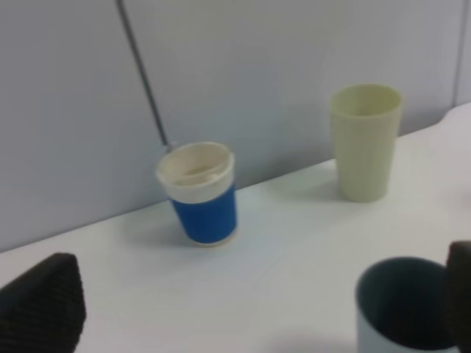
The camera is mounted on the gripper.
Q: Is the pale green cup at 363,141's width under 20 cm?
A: yes
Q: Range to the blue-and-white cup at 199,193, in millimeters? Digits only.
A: 462
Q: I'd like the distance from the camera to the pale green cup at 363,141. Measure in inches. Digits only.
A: 19.3
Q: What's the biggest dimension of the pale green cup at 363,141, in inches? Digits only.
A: 5.5
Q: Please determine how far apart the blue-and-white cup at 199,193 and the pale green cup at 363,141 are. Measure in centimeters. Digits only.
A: 18.8
